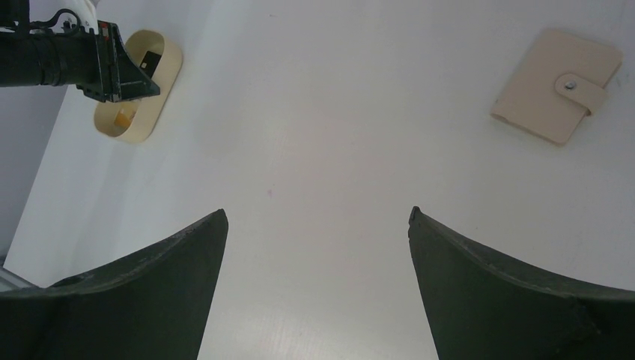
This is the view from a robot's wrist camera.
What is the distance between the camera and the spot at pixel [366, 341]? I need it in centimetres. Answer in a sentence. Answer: Seen from the camera, the spot at pixel [366, 341] lies at a depth of 35.6 cm.
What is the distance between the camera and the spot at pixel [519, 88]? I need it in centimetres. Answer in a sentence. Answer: Seen from the camera, the spot at pixel [519, 88] lies at a depth of 34.3 cm.
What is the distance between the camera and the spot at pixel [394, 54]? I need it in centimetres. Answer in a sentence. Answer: Seen from the camera, the spot at pixel [394, 54] lies at a depth of 41.0 cm.
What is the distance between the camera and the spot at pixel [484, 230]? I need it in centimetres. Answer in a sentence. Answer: Seen from the camera, the spot at pixel [484, 230] lies at a depth of 33.5 cm.
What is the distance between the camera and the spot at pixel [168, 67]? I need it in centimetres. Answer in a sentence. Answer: Seen from the camera, the spot at pixel [168, 67] lies at a depth of 53.5 cm.
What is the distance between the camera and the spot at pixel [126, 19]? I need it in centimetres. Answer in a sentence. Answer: Seen from the camera, the spot at pixel [126, 19] lies at a depth of 62.7 cm.
